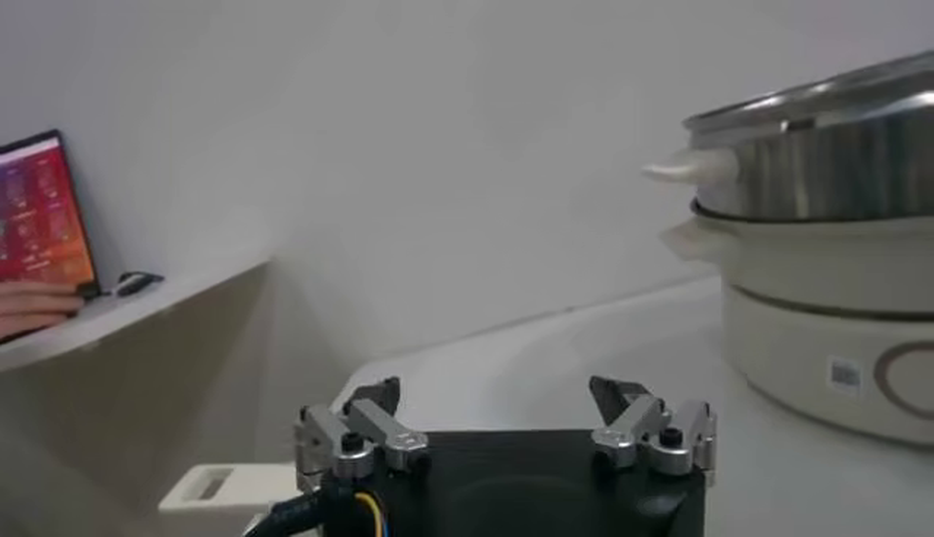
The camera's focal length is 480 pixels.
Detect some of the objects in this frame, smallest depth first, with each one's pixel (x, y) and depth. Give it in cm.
1. white electric steamer pot: [813, 206]; 27.9 cm
2. laptop: [43, 234]; 73.4 cm

